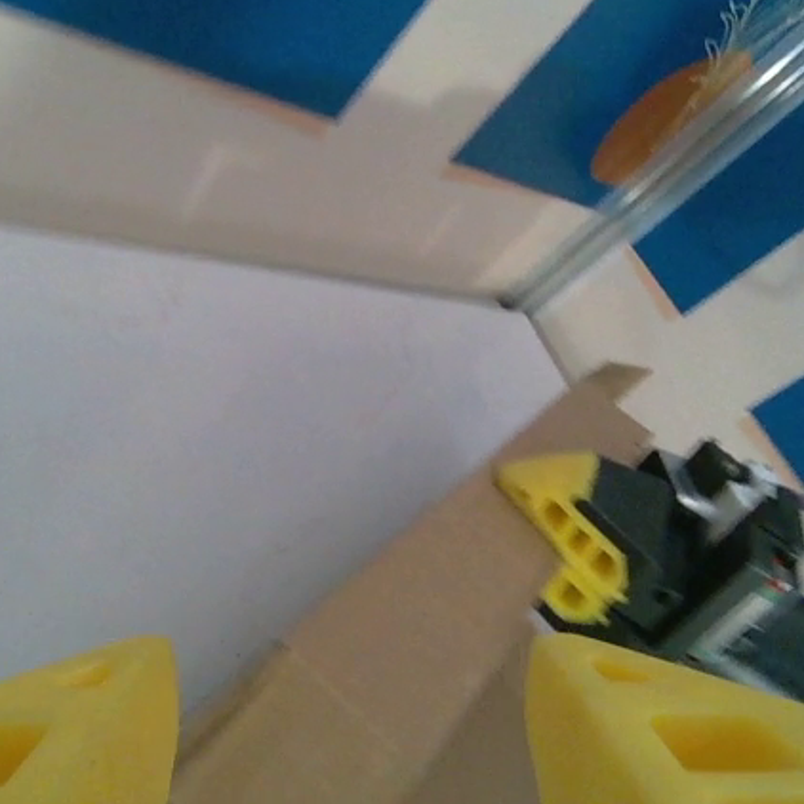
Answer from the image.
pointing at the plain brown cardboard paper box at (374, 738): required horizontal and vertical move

0.7 centimeters right; 9.1 centimeters down

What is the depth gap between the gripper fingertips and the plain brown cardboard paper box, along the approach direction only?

6.5 centimeters

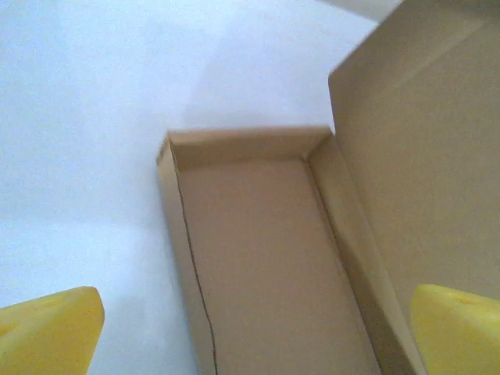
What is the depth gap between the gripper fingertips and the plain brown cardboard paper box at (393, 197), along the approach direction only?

14.9 centimeters

